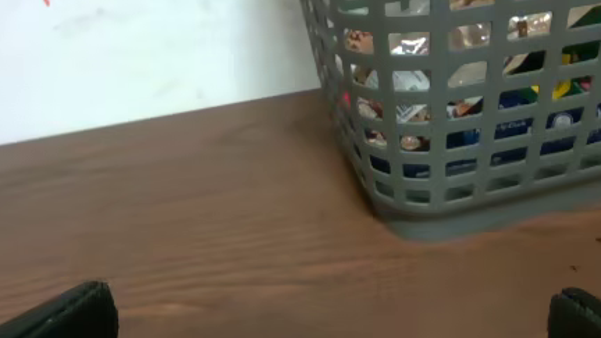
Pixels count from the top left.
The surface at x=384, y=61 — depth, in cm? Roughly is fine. About 25 cm
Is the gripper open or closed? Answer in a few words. It is open.
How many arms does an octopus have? An octopus has eight arms.
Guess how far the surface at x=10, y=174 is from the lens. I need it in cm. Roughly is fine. About 55 cm
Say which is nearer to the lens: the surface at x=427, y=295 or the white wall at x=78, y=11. The surface at x=427, y=295
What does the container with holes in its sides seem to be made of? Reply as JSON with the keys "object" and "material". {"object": "basket", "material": "plastic"}
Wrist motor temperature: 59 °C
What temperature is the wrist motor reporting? The wrist motor is reporting 59 °C.
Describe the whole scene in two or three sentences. A grey plastic basket with rows of holes in its sides stands on a brown wood-grain surface, with various colourful items visible inside it. Behind the surface is a plain white area, and two dark gripper fingertips show at the bottom corners of the picture.
